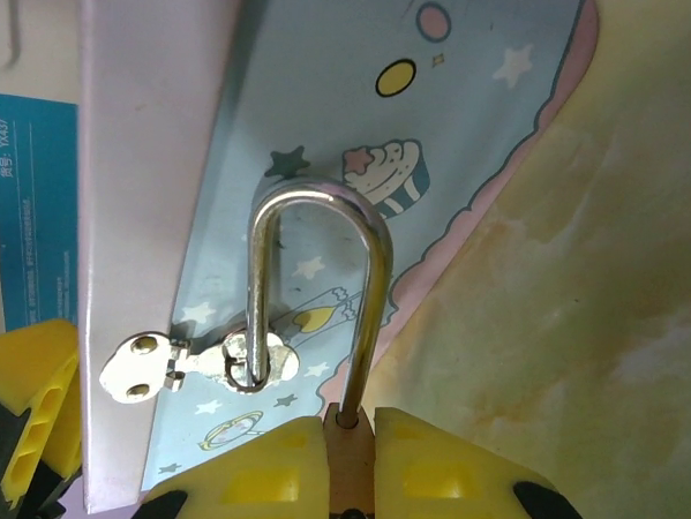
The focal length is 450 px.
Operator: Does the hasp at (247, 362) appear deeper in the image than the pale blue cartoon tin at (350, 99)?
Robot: Yes
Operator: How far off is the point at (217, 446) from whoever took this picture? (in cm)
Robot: 14
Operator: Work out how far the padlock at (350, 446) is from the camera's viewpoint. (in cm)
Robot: 9
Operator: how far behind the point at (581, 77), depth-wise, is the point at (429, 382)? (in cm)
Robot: 3
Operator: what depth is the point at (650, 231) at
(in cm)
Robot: 7
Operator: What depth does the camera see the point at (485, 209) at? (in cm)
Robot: 9
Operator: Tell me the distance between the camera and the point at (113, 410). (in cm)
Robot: 10
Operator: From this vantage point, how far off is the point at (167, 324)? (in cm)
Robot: 9
